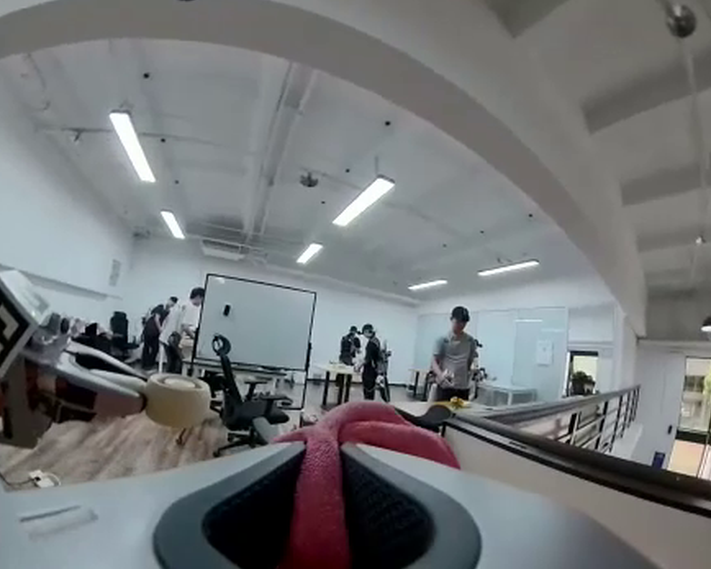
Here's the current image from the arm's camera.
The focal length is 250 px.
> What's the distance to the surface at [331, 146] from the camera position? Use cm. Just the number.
319.3
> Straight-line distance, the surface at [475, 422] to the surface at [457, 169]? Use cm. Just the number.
357.9
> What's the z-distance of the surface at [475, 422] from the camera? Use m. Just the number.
0.670
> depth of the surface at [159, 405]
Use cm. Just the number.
17.9
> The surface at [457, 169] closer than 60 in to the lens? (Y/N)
N
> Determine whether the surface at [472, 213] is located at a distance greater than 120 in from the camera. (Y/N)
Y
